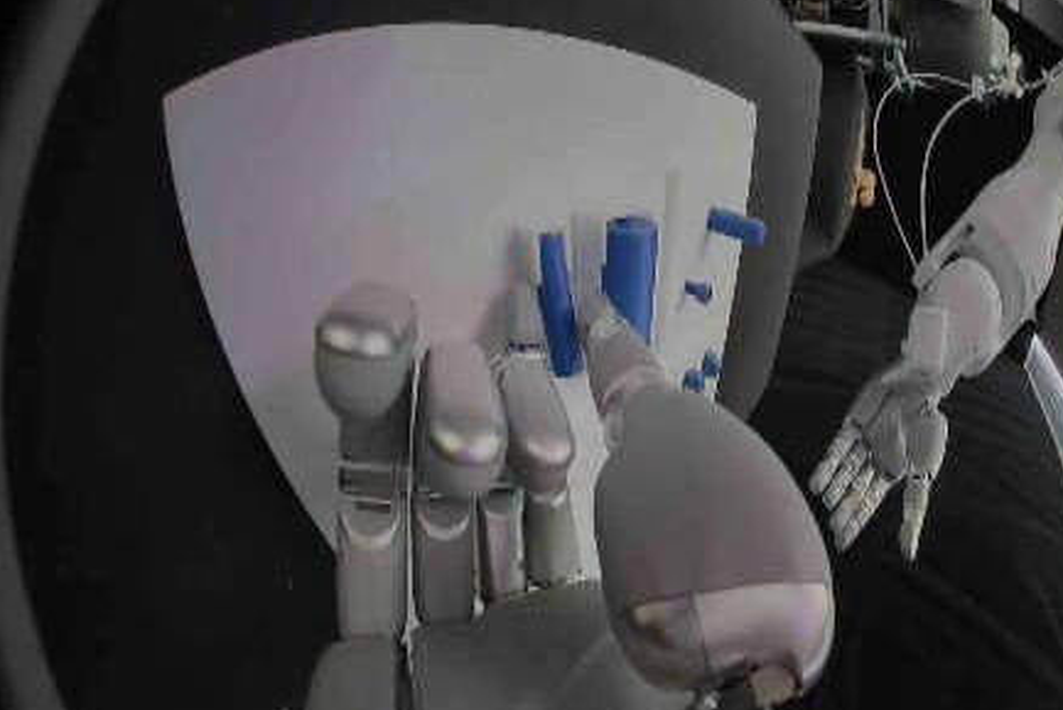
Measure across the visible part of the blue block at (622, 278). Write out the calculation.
Real size ~ 2.5 cm
Edges: (602, 278), (654, 278)
Size in the image = 654 - 602 = 52 px
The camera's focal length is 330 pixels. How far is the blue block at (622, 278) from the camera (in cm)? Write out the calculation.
Depth = focal length * real size / size in the image = 330 * 2.5 / 52 = 15.9 cm
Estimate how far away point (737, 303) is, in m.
0.370
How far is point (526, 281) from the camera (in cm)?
14.8
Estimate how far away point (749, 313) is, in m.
0.422
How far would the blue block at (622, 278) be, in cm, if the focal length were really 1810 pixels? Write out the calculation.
Depth = focal length * real size / size in the image = 1810 * 2.5 / 52 = 87.0 cm
